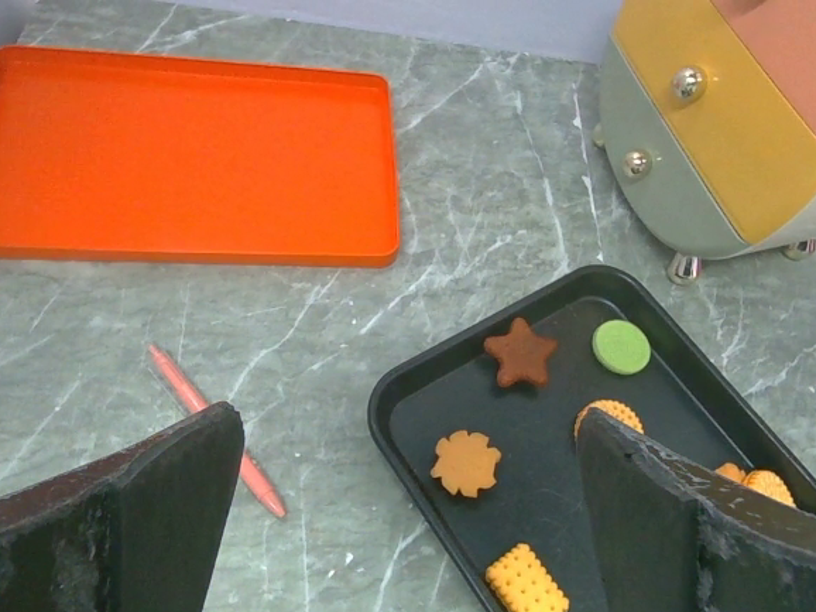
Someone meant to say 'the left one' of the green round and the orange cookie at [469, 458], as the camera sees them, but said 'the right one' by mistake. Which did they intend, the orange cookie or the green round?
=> The orange cookie
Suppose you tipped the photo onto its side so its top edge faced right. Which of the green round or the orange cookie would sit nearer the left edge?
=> The orange cookie
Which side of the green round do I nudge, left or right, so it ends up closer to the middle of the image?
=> Right
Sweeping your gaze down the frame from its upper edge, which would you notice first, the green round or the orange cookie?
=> The green round
